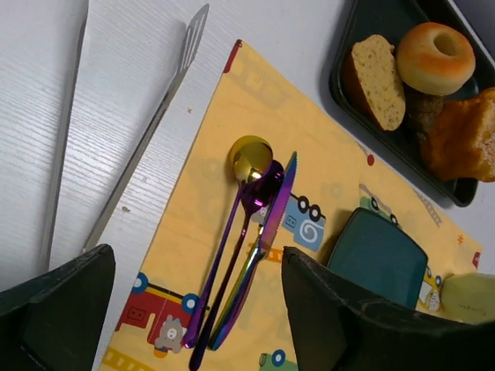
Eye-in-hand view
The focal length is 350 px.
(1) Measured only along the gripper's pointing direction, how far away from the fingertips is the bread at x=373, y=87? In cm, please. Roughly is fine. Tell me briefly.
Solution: About 28 centimetres, forward only.
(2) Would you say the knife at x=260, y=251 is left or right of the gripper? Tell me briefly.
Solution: I'm going with right.
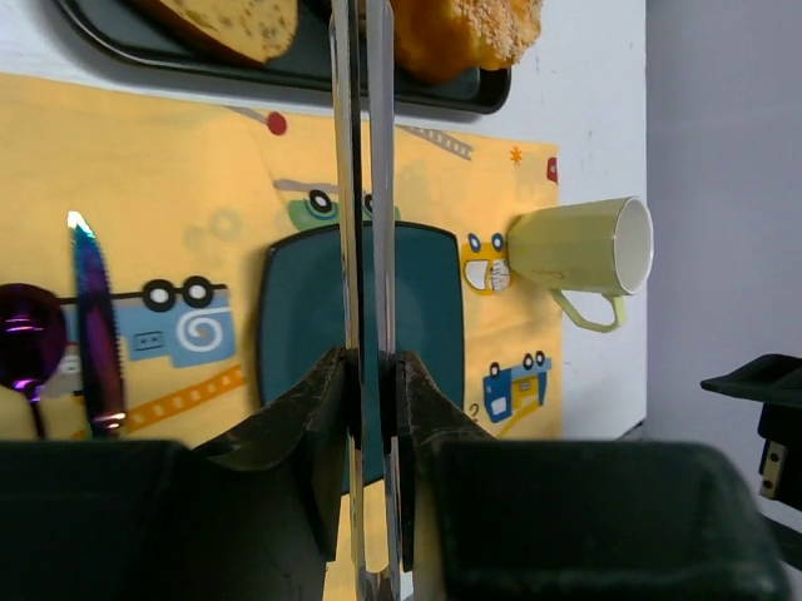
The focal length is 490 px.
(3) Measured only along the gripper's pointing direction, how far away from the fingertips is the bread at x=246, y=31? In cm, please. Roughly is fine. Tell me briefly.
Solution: About 20 centimetres, forward only.
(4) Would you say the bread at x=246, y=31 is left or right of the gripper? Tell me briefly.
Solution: I'm going with left.
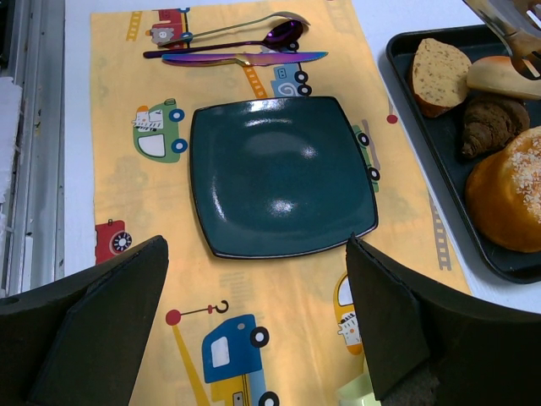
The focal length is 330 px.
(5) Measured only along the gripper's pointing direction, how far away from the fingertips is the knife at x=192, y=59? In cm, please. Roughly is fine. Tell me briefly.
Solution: About 33 centimetres, forward only.
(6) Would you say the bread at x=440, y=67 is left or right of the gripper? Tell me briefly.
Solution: I'm going with right.
